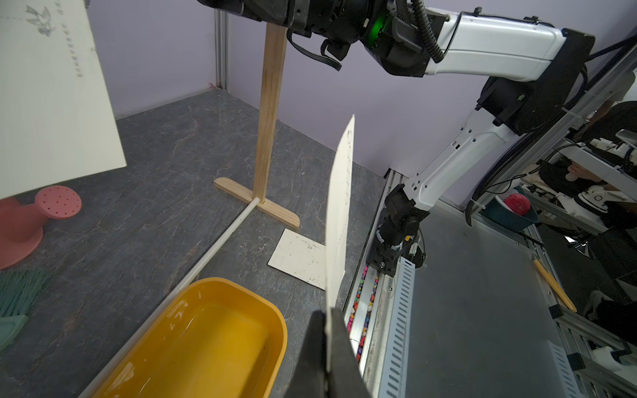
1. Tell me the distance from the viewpoint to pixel [218, 377]. (Unit: millimeters)
About 310 mm.
2. What's the depth to pixel [139, 199] (millimeters)?
About 449 mm.
3. How far off is pixel [256, 257] from whoever took this picture (millimeters)?
About 441 mm.
4. Which one is closer up, pixel [424, 36] or pixel [476, 287]?
Pixel [424, 36].
